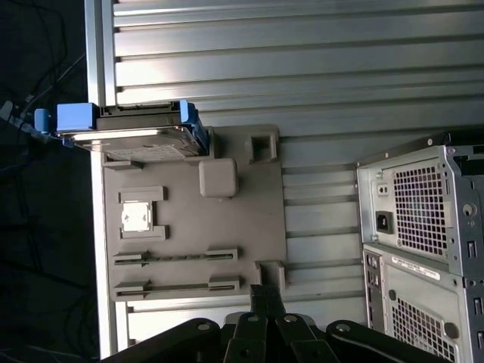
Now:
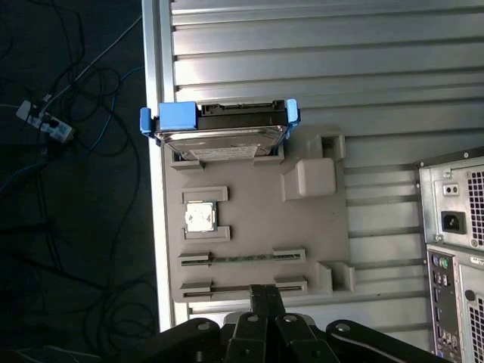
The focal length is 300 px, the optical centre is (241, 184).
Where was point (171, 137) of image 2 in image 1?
[74, 137]
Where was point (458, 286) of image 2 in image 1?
[384, 286]
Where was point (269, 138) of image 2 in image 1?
[175, 139]
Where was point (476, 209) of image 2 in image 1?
[399, 209]
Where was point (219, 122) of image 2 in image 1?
[118, 122]
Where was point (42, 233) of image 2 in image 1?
[24, 233]
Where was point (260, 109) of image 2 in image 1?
[157, 110]
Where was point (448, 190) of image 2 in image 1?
[381, 190]
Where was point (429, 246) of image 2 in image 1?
[365, 246]
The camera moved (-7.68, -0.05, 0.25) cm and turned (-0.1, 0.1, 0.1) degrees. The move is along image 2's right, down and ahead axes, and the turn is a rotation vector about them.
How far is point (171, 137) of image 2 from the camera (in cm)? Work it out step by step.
Same point in image 1: (74, 137)
Lens distortion: small
Corrected for the turn = (74, 137) rotated by (0.1, -0.1, -0.1) degrees = (73, 137)
Shift in x = 73 - 171 = -98 px
Pixels from centre = 73 - 241 = -168 px
Depth = (focal length * move right - pixels from centre * move ahead) / shift = (300 * (-7.68) - (-168) * 0.25) / (-98) = (-2304 - (-42)) / (-98) = -2262 / (-98) = 23.1 cm
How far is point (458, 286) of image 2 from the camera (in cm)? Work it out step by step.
Same point in image 1: (384, 286)
Lens distortion: small
Corrected for the turn = (384, 286) rotated by (0.1, -0.1, -0.1) degrees = (383, 285)
Shift in x = 383 - 458 = -75 px
Pixels from centre = 383 - 241 = 142 px
Depth = (focal length * move right - pixels from centre * move ahead) / shift = (300 * (-7.68) - 142 * 0.25) / (-75) = (-2304 - 35.5) / (-75) = -2339.5 / (-75) = 31.2 cm
